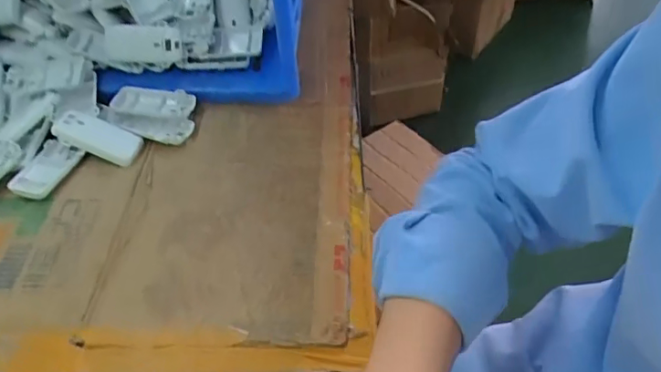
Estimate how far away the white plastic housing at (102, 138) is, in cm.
61.4
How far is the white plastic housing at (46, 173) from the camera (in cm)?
59.0
